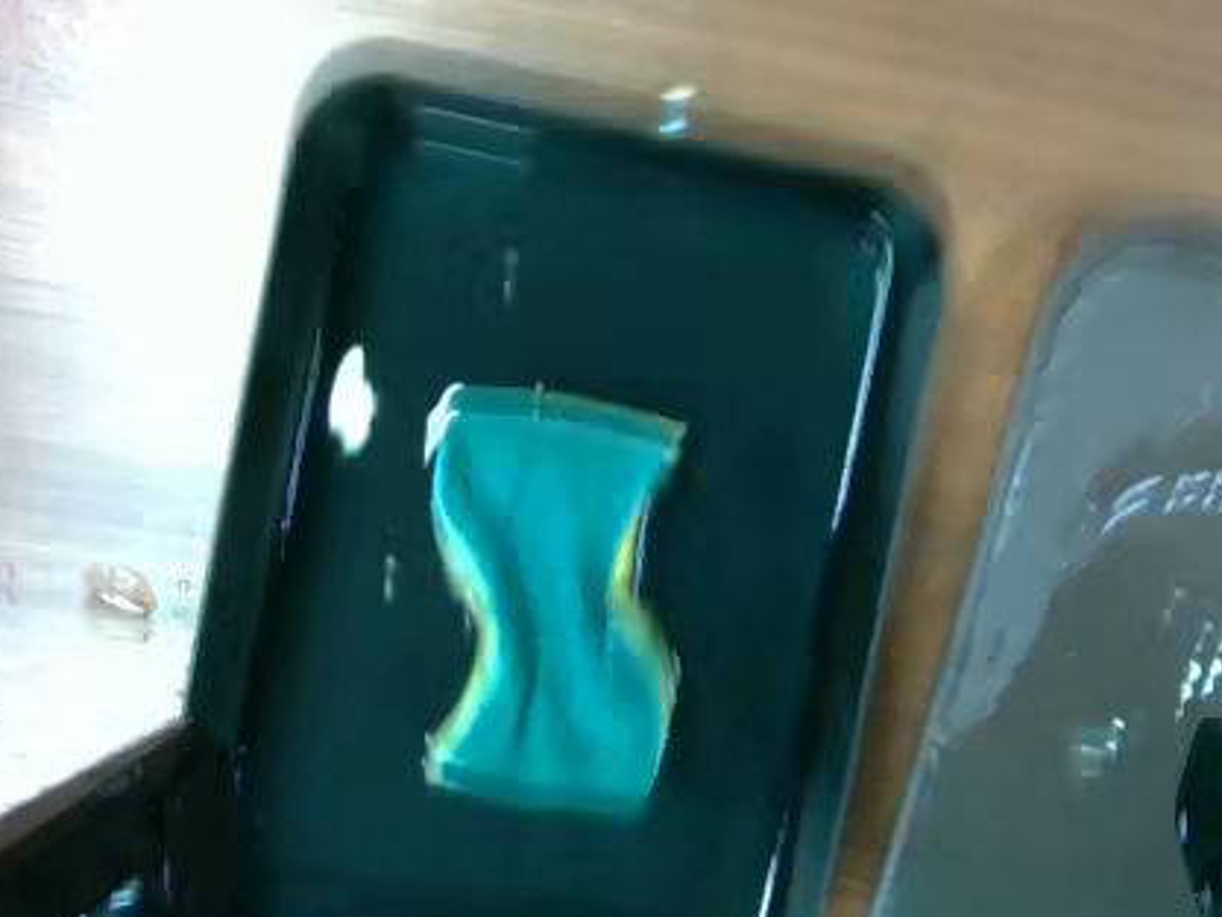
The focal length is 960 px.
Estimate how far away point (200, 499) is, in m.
0.294
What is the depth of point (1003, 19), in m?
0.315
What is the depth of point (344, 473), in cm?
29.3
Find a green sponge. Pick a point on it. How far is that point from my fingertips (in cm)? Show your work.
Where the fingertips would meet: pixel (707, 771), depth ≈ 9.5 cm
Green sponge: pixel (552, 461), depth ≈ 27.6 cm
Forward = object depth - fingertip depth = 27.6 - 9.5 = 18.1 cm
Right of the fingertips ≈ -4.7 cm
Down from the fingertips ≈ -2.6 cm
Distance = √(forward² + right² + down²) = √(18.1² + (-4.7)² + (-2.6)²) = 18.9 cm
